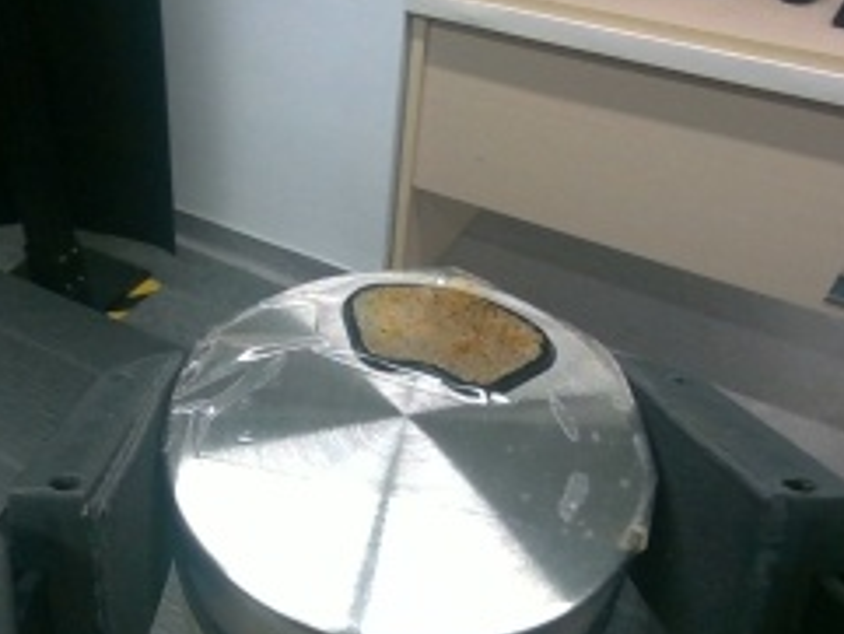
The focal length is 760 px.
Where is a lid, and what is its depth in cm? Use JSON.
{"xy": [411, 457], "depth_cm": 8.8}
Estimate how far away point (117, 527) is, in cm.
7.8
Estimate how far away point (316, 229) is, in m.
1.844
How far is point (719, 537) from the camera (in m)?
0.082
